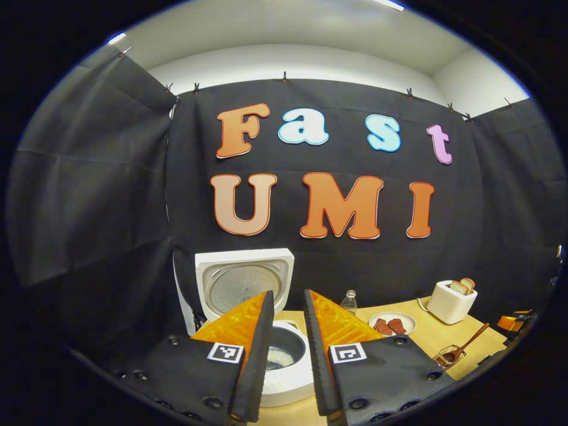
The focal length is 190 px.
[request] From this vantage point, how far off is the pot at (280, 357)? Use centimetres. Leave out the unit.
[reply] 41.4
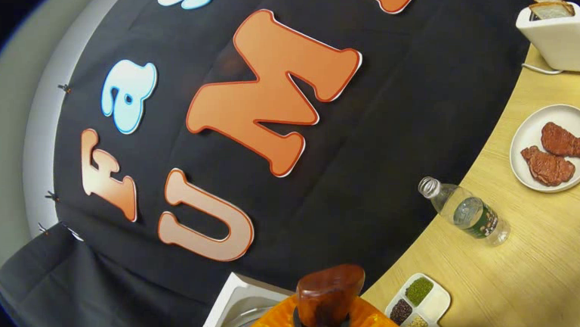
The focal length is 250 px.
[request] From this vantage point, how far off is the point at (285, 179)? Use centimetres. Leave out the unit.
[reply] 56.8
